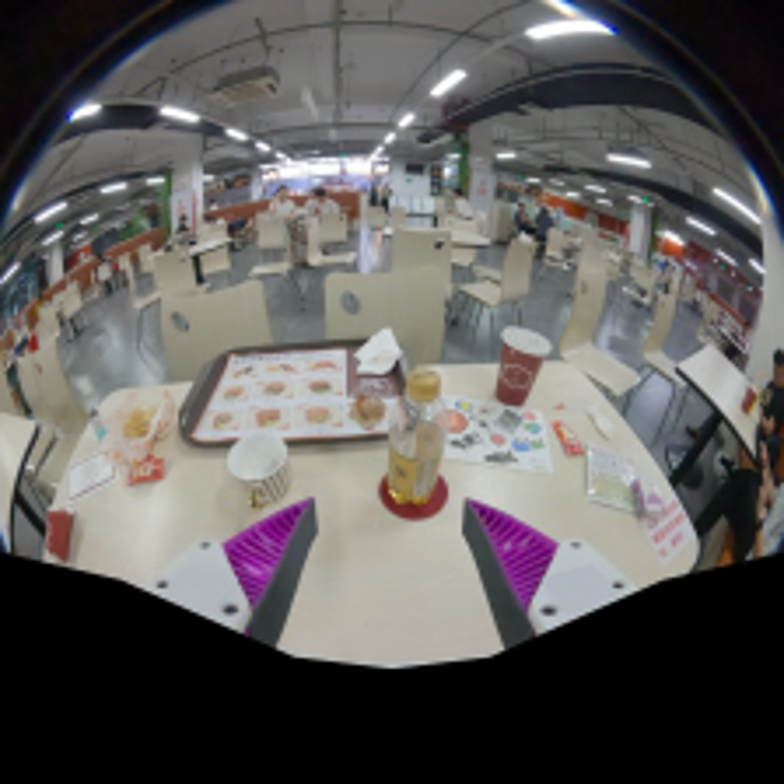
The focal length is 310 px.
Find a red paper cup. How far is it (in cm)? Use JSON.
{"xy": [523, 351], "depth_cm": 46.2}
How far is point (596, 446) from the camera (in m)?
0.454
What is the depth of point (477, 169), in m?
5.196
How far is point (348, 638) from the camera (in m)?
0.227
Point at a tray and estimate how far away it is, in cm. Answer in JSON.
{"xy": [201, 390], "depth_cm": 49.8}
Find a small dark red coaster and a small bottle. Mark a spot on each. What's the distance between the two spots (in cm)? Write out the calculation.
Small dark red coaster: pixel (439, 495), depth ~ 38.3 cm
Small bottle: pixel (418, 421), depth ~ 28.8 cm
Gap across the image ~ 11.4 cm
Depth gap = 38.3 - 28.8 = 9.5 cm
Straight-line distance = sqrt(gap across the image**2 + depth gap**2) = sqrt(11.4**2 + 9.5**2) = 14.8 cm
